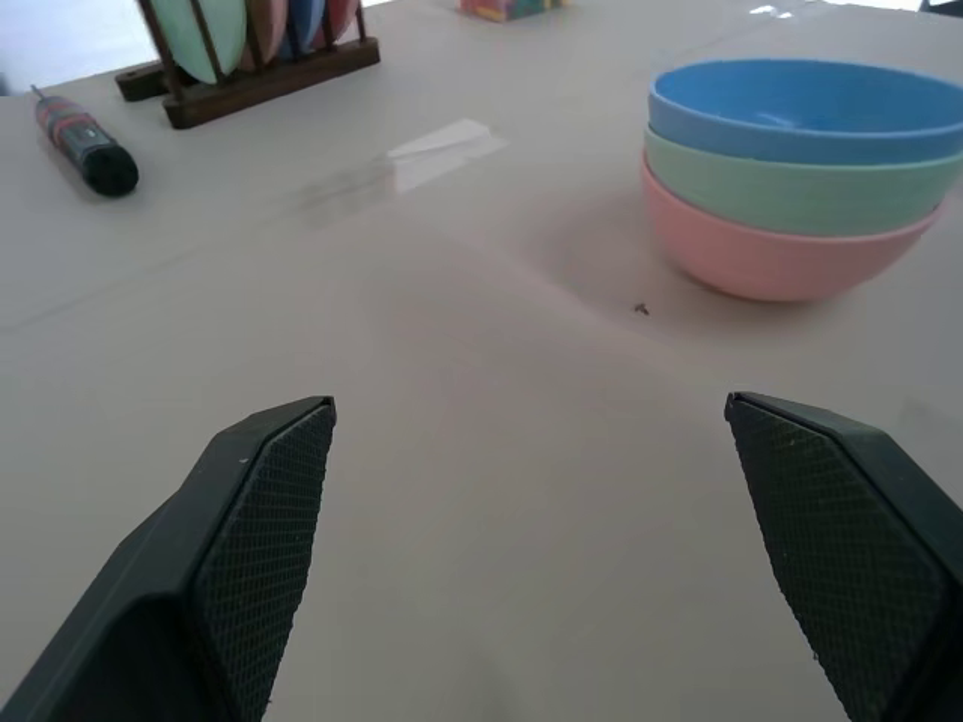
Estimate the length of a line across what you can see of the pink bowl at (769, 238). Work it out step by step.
Actual size ≈ 10.0 cm
Edges: (651, 216), (893, 262)
Size in the image = √((893 − 651)² + (262 − 216)²) = 246 px
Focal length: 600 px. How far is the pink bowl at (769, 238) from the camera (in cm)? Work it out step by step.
Distance = focal length × actual size / size in the image = 600 × 10.0 / 246 = 24.4 cm
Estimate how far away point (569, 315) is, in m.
0.285
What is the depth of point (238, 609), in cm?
6.4
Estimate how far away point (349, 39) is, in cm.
59.4
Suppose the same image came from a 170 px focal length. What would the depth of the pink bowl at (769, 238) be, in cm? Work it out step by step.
Distance = focal length × actual size / size in the image = 170 × 10.0 / 246 = 6.9 cm
